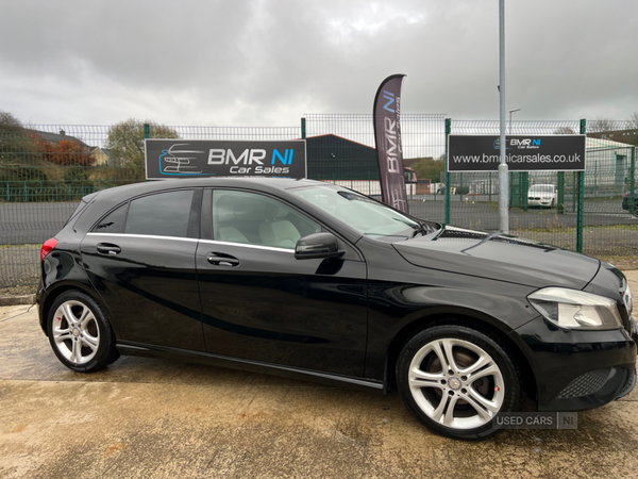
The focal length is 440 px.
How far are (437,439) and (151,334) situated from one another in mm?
2119

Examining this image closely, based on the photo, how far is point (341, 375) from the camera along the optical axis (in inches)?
108

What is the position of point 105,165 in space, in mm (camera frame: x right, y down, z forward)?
(-3525, -1222, 7258)

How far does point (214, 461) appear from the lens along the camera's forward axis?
2.39 metres

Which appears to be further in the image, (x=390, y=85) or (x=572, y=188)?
(x=572, y=188)

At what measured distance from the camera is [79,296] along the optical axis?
3508mm

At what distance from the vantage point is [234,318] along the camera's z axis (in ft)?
9.69

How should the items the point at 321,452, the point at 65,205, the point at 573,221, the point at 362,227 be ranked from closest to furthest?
the point at 321,452
the point at 362,227
the point at 65,205
the point at 573,221

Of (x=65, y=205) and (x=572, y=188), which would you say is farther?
(x=572, y=188)

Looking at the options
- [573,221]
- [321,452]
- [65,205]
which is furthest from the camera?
[573,221]

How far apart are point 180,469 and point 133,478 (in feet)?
0.76

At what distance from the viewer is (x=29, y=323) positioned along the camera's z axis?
516cm

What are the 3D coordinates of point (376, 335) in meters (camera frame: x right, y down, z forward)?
(0.34, 0.57, 2.59)

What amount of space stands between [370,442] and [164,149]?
6.31m

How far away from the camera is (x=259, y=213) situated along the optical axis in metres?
3.08

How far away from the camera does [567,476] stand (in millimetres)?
2170

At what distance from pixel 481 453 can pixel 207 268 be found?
6.56ft

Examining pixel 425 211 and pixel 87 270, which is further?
pixel 425 211

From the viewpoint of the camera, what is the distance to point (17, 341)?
4.54 m

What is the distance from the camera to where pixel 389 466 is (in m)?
2.30

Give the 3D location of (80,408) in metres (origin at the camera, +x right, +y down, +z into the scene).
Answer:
(-1.66, 1.17, 3.05)

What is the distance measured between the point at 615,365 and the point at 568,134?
22.9ft

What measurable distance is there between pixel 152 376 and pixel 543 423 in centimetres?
286
